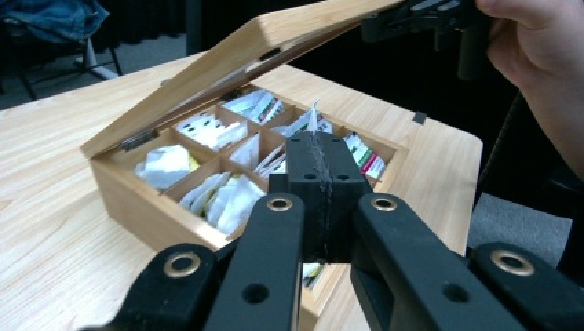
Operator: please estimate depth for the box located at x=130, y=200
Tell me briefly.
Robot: Somewhere near 25.1 centimetres.
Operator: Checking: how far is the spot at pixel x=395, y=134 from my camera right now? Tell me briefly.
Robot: Its depth is about 50.6 centimetres.
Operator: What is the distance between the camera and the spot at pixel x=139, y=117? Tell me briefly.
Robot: Somewhere near 17.9 centimetres.
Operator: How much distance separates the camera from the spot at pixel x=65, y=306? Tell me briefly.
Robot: About 23.1 centimetres from the camera.
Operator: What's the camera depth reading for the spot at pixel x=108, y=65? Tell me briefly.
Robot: Maybe 193.8 centimetres.
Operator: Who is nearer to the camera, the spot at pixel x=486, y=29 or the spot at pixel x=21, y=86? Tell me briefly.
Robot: The nearer one is the spot at pixel x=486, y=29.
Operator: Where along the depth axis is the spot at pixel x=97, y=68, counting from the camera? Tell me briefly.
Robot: It's about 187.6 centimetres away.
